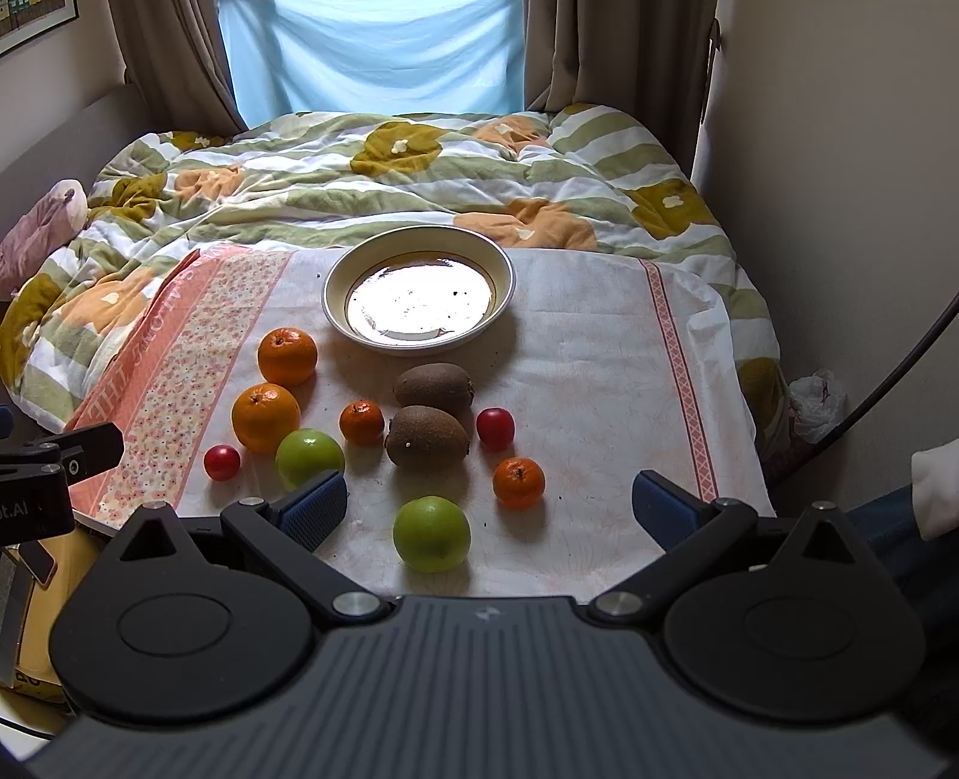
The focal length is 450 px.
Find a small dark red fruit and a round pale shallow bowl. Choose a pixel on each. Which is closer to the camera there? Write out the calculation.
Small dark red fruit: at (494, 423), depth ≈ 35.2 cm
Round pale shallow bowl: at (367, 258), depth ≈ 49.8 cm
Depths: 35.2 < 49.8
Answer: small dark red fruit
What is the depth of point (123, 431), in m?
0.361
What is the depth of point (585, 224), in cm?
84.9
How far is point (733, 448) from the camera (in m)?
0.326
